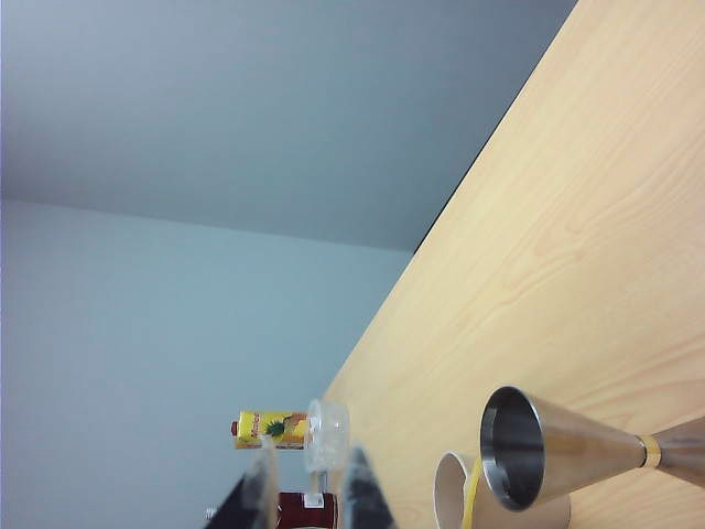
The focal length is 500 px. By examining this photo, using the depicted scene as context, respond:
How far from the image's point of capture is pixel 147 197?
2.516m

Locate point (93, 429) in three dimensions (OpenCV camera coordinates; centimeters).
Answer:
(-108.7, 68.0, 206.0)

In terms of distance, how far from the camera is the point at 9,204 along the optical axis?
2498 millimetres

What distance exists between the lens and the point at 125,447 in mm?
2055

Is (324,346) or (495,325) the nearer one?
(495,325)

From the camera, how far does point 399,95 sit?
205.2 centimetres

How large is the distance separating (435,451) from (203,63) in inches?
67.57

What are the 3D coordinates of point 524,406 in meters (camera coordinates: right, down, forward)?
(0.077, 0.066, 0.233)

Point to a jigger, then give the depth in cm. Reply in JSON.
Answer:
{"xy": [563, 451], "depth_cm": 20.9}

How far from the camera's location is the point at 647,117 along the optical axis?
38.4 centimetres

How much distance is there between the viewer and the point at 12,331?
7.146 feet

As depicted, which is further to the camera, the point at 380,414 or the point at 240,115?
the point at 240,115

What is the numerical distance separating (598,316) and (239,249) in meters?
2.486

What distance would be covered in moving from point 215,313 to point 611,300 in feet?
7.549

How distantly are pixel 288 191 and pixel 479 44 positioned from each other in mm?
1129

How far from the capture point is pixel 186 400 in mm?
2228

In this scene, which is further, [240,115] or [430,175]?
[430,175]

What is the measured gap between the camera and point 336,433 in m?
1.137
